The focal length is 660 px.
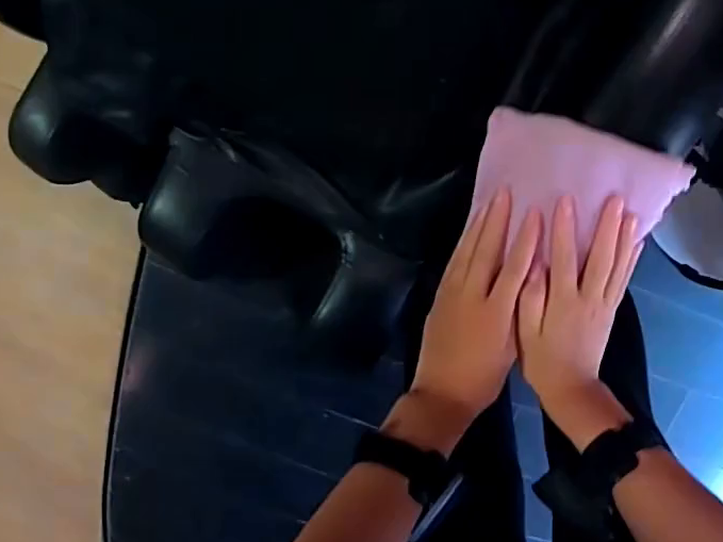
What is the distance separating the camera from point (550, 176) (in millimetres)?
430

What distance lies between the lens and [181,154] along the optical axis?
0.725 metres

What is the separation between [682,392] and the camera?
111.0 cm

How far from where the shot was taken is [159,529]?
1408mm

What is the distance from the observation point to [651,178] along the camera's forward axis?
0.407 metres

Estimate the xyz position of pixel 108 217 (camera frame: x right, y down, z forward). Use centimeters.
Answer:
(-49.3, -9.5, 119.2)

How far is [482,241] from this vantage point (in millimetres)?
468

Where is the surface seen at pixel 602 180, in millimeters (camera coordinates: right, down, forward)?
(161, -61, 417)

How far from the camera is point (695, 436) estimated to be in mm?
1164

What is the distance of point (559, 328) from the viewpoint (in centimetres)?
45.8

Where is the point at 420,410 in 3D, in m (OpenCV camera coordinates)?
(0.039, 0.096, 0.447)

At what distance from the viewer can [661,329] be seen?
1.054m
